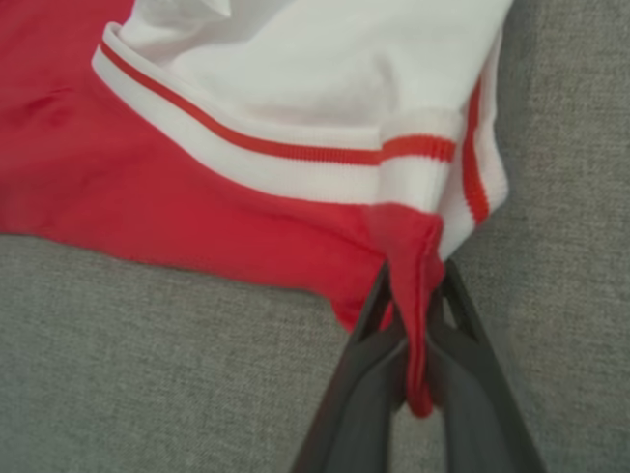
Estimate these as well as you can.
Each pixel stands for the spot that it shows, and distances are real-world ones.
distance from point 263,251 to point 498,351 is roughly 6.9 cm
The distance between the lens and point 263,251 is 14.0 cm.
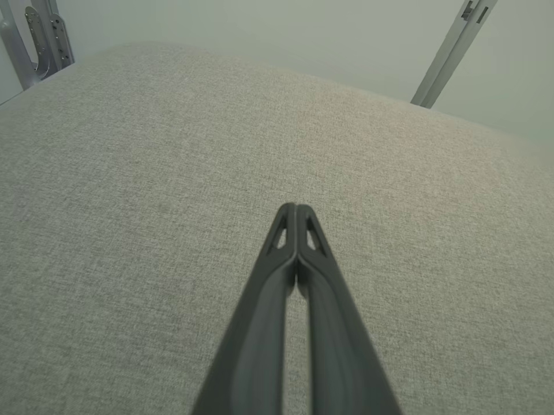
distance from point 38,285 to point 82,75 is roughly 26.0 cm
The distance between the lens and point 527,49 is 59.7 cm.
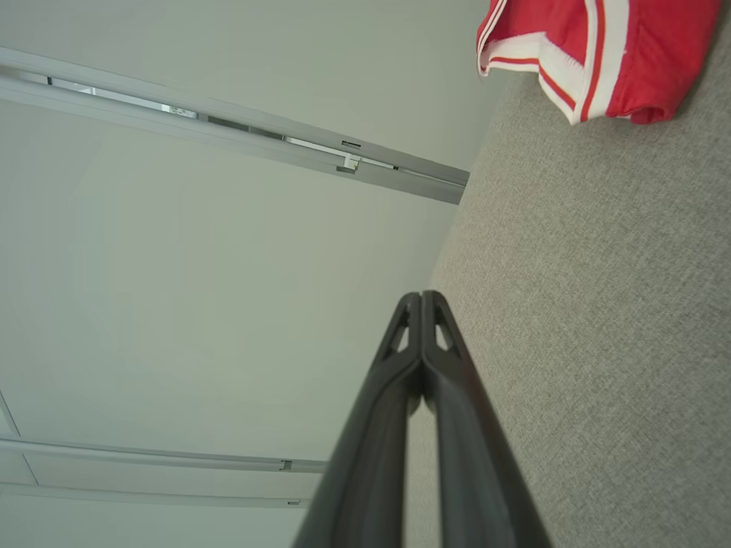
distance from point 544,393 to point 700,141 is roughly 12.6 cm
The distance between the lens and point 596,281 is 15.5 cm.
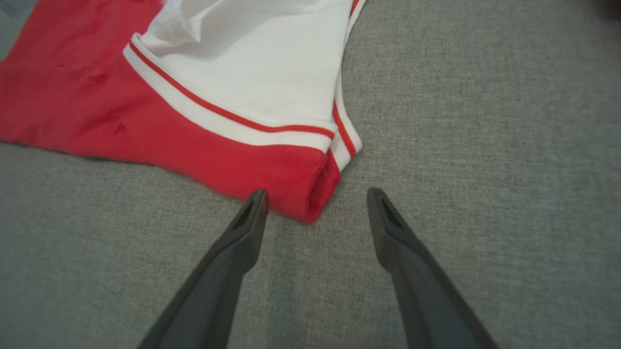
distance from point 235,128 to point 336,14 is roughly 9.9 cm
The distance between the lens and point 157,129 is 14.0 cm.
